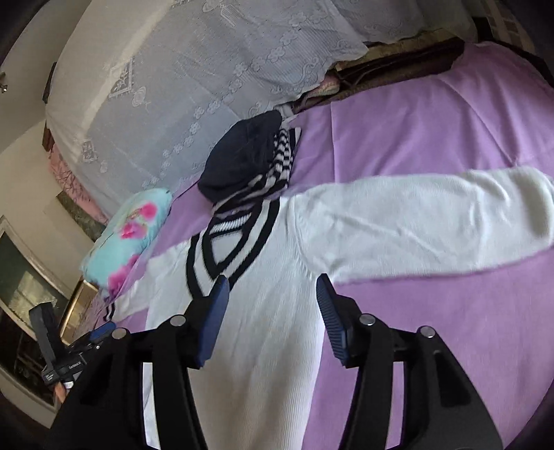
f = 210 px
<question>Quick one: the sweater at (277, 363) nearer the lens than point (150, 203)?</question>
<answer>Yes.</answer>
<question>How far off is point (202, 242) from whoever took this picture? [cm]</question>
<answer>40.7 centimetres or so.</answer>
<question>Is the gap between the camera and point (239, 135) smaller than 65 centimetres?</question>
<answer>Yes.</answer>
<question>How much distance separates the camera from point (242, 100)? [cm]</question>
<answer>It's roughly 58.4 centimetres from the lens.</answer>
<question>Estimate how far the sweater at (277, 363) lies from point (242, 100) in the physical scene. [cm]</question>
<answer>67.6 centimetres or so.</answer>
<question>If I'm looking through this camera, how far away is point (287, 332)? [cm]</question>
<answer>Maybe 18.3 centimetres.</answer>
